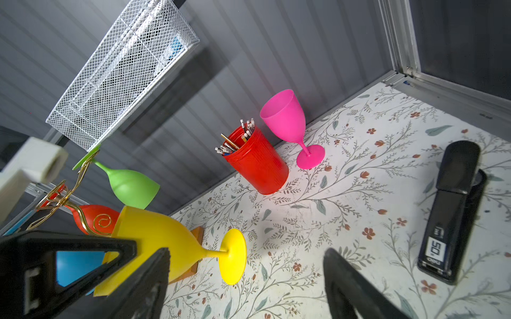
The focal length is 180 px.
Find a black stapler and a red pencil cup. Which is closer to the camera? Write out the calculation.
Black stapler: pixel (451, 182), depth ~ 20.7 cm
Red pencil cup: pixel (256, 161), depth ~ 40.8 cm
Depths: 20.7 < 40.8
Closer: black stapler
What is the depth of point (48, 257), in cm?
13.9
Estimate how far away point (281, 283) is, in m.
0.314
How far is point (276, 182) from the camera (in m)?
0.447
